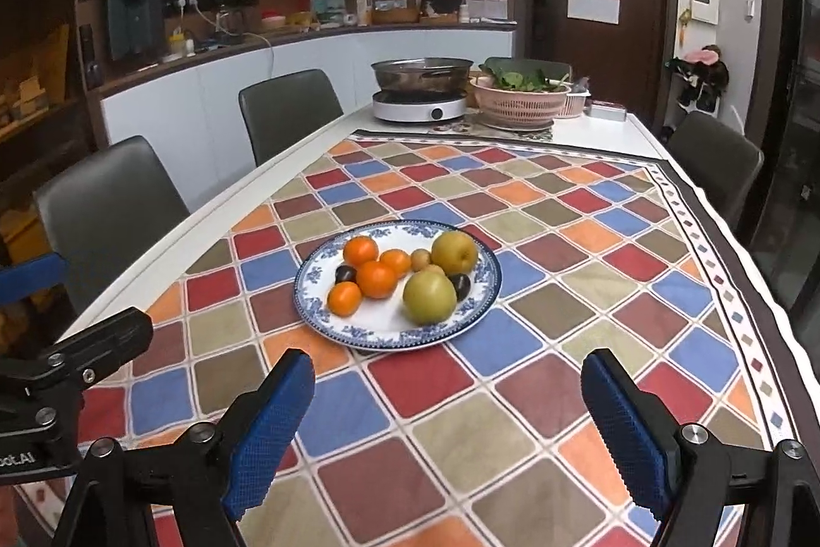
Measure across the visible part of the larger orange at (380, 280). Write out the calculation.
Physical size ≈ 4.1 cm
Opposite edges: (356, 280), (397, 280)
Size in the image = 397 - 356 = 41 px
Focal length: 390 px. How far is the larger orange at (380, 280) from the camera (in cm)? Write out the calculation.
Depth = focal length × physical size / size in the image = 390 × 4.1 / 41 = 39.0 cm
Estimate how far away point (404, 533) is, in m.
0.196
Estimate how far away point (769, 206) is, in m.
1.483
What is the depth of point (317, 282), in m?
0.400
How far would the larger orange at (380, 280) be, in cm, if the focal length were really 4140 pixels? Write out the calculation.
Depth = focal length × physical size / size in the image = 4140 × 4.1 / 41 = 414.0 cm
